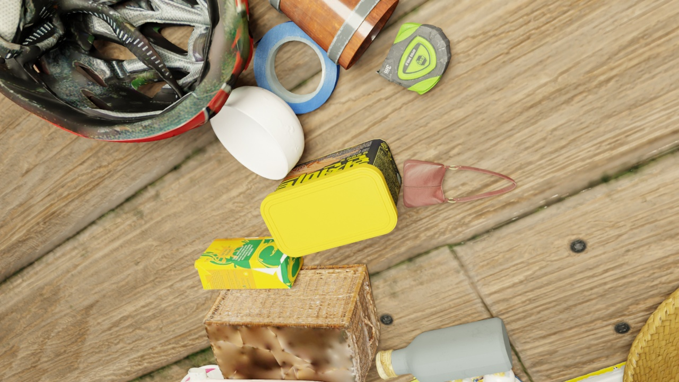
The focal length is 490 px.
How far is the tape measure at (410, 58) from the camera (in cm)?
47.7
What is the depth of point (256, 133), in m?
0.491
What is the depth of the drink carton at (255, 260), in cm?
60.9
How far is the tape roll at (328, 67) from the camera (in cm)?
51.4
